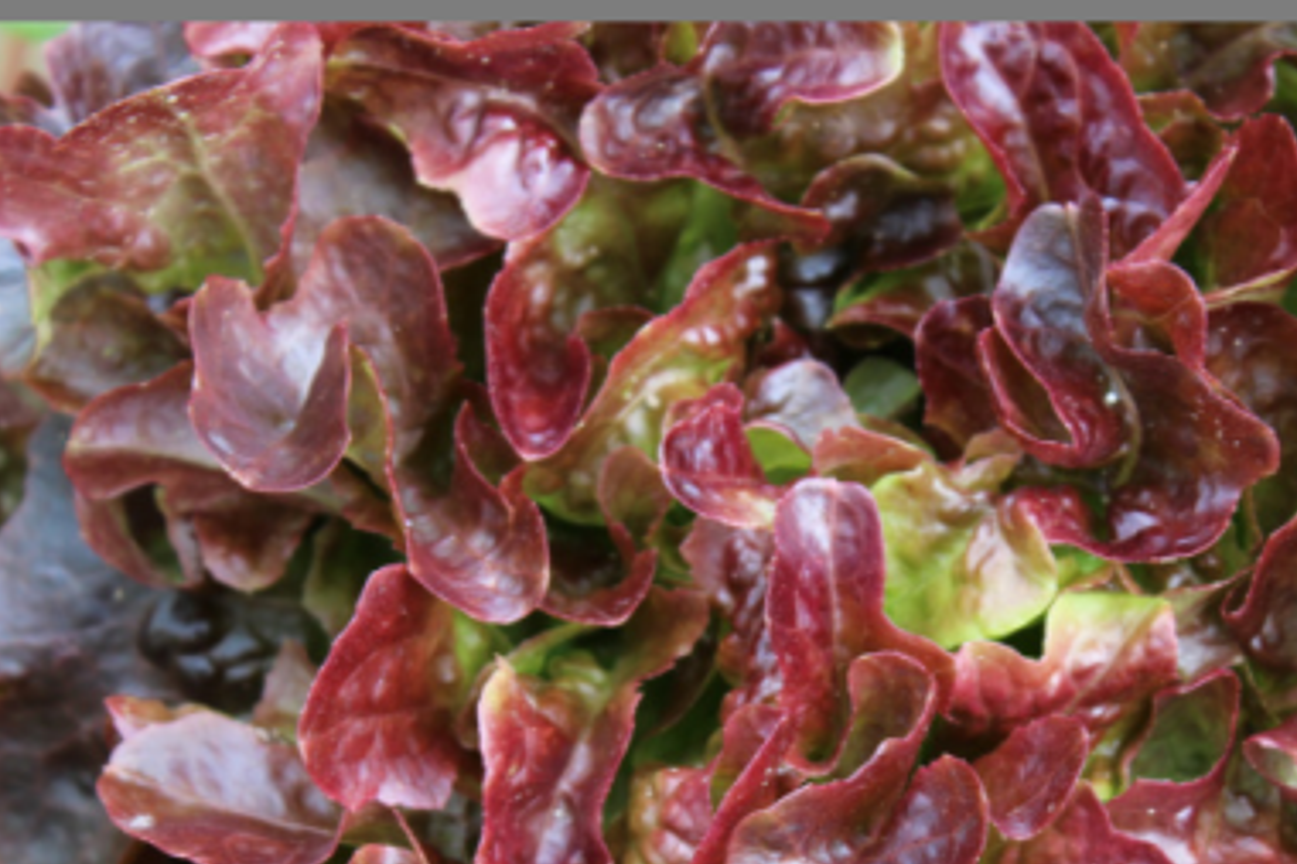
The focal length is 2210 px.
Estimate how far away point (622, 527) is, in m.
0.339
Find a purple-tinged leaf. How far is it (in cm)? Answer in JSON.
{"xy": [52, 691], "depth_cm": 38.4}
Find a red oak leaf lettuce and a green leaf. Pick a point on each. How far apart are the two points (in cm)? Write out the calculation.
Red oak leaf lettuce: at (691, 718), depth ≈ 34.6 cm
Green leaf: at (960, 554), depth ≈ 32.5 cm
Gap across the image ≈ 4.6 cm
Depth gap = 34.6 − 32.5 = 2.1 cm
Straight-line distance = √(gap across the image² + depth gap²) = √(4.6² + 2.1²) = 5.1 cm
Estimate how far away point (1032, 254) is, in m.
0.327
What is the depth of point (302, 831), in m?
0.331
